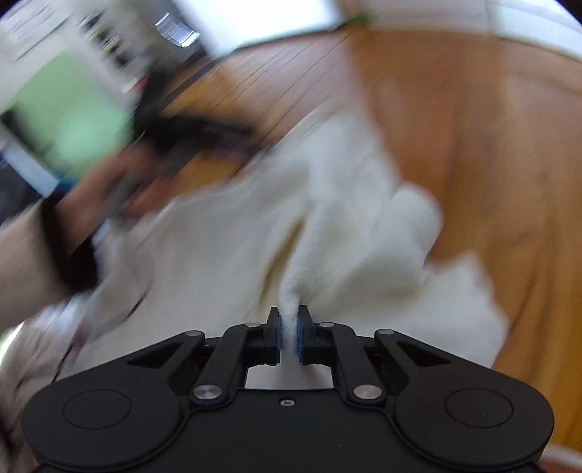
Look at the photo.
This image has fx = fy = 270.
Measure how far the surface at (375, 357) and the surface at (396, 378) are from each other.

15 millimetres

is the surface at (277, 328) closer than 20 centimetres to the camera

yes

